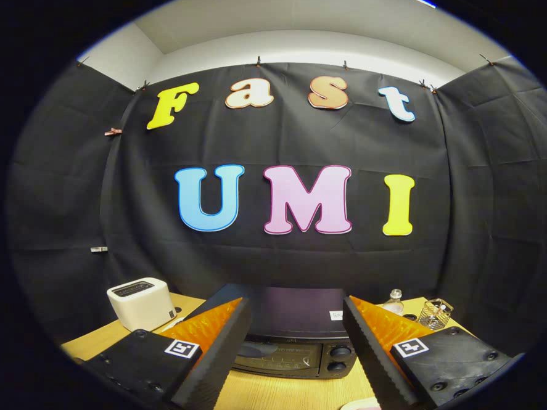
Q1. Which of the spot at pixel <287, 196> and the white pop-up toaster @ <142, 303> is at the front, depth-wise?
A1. the white pop-up toaster @ <142, 303>

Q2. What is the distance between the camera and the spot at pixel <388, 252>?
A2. around 76.6 cm

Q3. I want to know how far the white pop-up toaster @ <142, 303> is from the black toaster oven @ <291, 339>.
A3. around 44.3 cm

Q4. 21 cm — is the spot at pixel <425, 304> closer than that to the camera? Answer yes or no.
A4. no

